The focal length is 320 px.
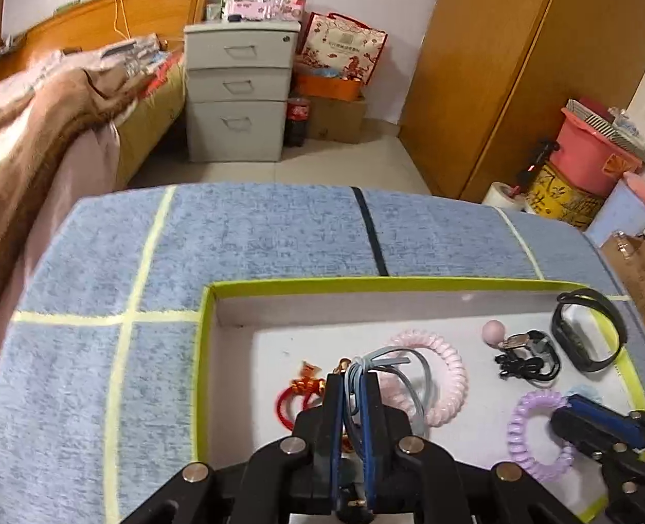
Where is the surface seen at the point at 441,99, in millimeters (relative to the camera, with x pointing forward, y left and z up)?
(1132, -471, 694)

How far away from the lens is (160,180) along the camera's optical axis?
3.605 feet

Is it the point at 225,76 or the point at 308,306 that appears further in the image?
the point at 225,76

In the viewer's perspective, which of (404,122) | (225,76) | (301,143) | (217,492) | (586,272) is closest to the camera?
(217,492)

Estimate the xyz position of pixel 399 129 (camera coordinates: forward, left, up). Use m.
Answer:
(1.617, -0.408, 0.744)

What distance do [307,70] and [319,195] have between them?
1.247m

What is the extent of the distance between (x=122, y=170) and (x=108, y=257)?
2.119 feet

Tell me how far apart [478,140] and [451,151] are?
17.4 centimetres

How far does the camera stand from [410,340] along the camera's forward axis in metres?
0.170

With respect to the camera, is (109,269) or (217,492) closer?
(217,492)

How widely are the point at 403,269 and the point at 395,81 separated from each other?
1.595 m

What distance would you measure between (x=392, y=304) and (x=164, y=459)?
0.141m

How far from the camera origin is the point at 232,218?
22.0cm

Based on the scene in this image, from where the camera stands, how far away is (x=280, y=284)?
149mm

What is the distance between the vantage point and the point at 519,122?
2.588 feet

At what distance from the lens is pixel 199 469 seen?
6.0 centimetres

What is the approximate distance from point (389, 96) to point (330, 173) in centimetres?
65.1

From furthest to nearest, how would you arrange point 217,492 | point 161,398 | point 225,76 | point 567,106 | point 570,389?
point 225,76 > point 567,106 > point 570,389 > point 161,398 > point 217,492

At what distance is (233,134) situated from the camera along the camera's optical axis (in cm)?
114.3

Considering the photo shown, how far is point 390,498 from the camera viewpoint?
5.5cm

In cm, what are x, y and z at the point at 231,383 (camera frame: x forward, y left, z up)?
(14.0, 4.5, -5.7)

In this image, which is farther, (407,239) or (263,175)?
(263,175)

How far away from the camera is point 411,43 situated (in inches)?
50.54
